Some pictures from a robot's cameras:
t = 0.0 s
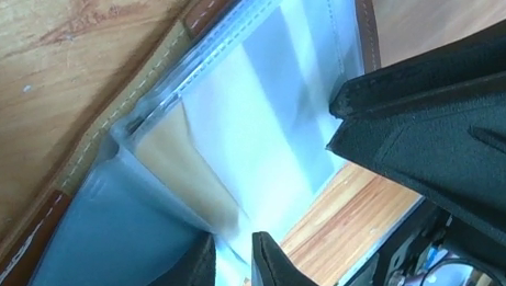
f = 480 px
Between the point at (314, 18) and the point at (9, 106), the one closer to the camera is the point at (9, 106).
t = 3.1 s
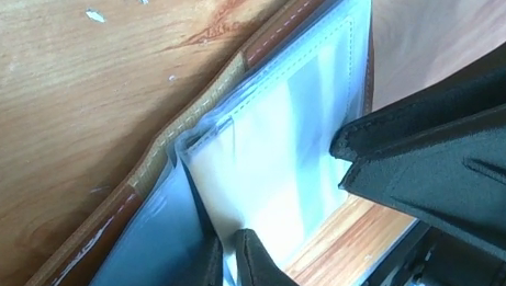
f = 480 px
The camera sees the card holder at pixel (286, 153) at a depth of fifteen centimetres.
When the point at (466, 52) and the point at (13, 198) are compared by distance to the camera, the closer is the point at (13, 198).
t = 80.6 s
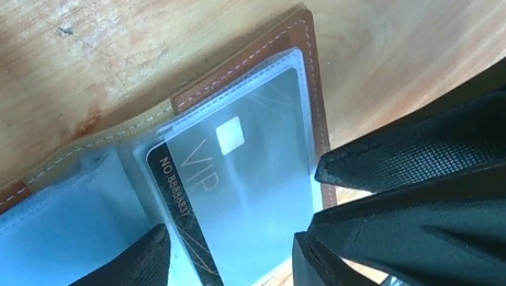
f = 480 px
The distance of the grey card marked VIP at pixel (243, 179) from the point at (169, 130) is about four centimetres.
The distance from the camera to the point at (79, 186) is thirteen centimetres.
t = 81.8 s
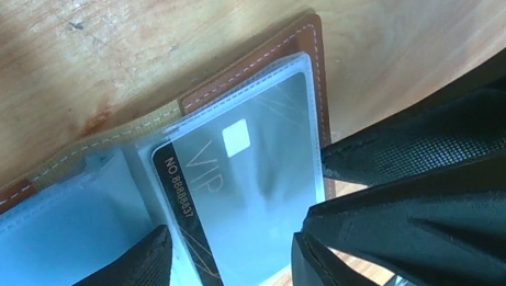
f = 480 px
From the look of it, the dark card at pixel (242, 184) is sixteen centimetres from the camera.
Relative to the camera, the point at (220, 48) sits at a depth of fourteen centimetres.
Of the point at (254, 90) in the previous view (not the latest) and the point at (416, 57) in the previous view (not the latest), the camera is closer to the point at (254, 90) in the previous view (not the latest).
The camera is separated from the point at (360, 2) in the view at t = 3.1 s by fourteen centimetres.
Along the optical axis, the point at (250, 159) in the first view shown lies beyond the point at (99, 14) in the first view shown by five centimetres.
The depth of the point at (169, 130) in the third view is fourteen centimetres.
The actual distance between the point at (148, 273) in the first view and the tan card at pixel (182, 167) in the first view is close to three centimetres.
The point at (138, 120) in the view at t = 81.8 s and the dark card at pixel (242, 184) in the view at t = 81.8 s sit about four centimetres from each other.
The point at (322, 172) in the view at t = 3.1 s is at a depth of seventeen centimetres.
